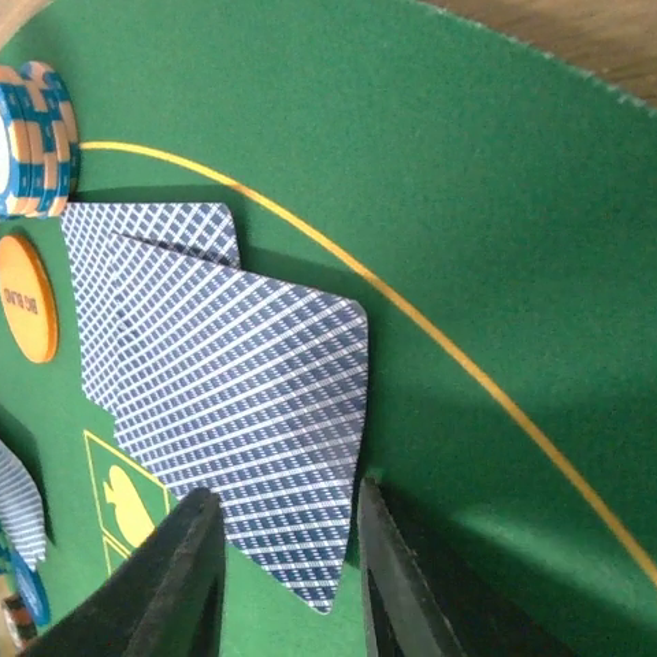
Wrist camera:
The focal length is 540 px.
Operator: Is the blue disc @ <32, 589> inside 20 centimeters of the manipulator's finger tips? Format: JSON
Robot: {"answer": false}
